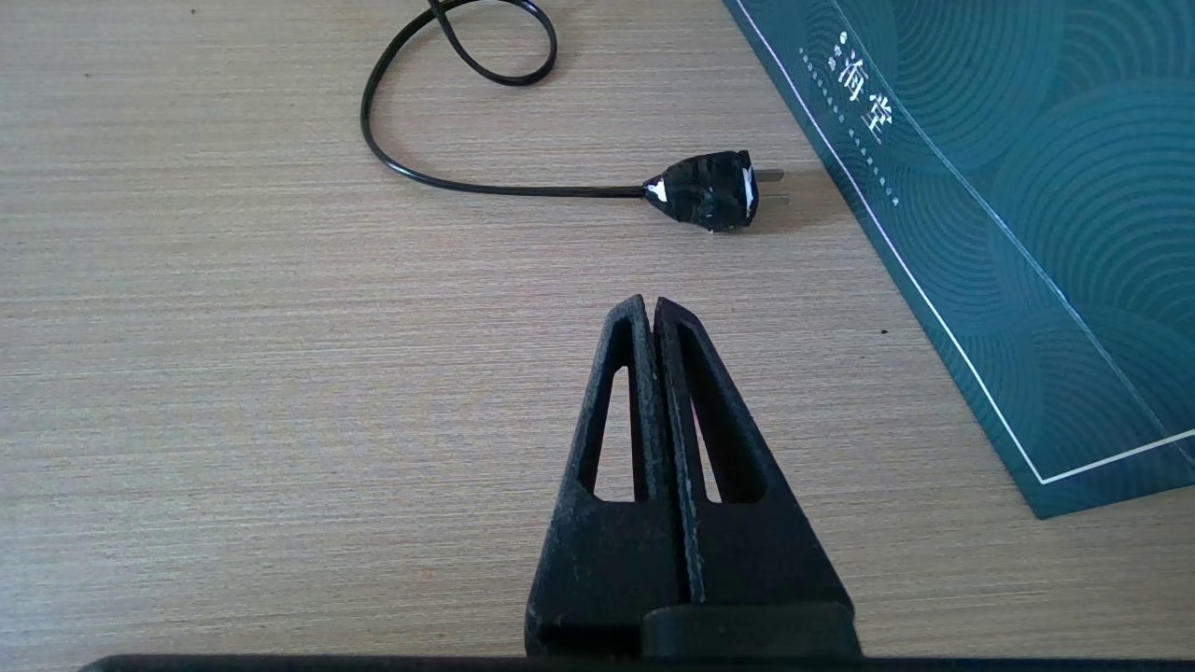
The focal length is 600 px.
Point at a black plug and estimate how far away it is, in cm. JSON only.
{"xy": [703, 192], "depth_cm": 25.4}
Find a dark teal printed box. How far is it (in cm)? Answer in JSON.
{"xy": [993, 113], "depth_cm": 20.4}
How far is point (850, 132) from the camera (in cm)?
27.1
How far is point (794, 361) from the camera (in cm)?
24.9
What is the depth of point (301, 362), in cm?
23.4
